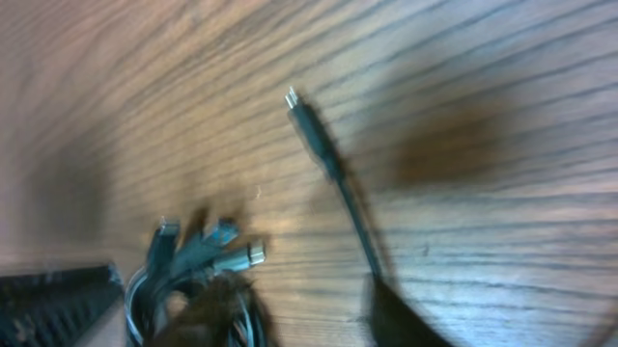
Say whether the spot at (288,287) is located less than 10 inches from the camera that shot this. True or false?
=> true
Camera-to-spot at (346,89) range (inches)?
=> 4.9
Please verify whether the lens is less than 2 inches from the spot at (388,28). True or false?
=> false
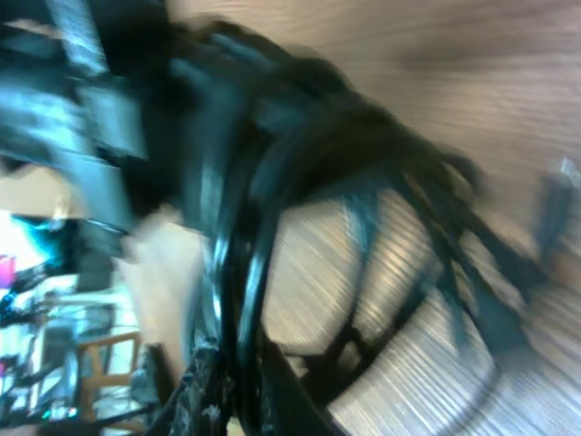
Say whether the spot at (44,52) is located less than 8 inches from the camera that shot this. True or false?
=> true
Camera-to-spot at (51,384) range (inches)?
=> 73.4
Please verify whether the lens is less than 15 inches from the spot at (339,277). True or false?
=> true
